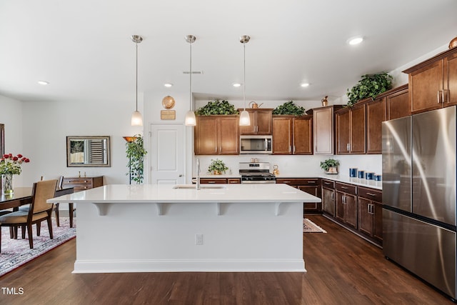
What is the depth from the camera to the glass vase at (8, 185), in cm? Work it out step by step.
Edge pixels: (7, 173), (7, 194)
Physical size across the view: about 30.3 cm
Size in the image = 194 - 173 = 21 px
Focal length: about 240 px
Distance = focal length * physical size / size in the image = 240 * 30.3 / 21 = 346.3 cm
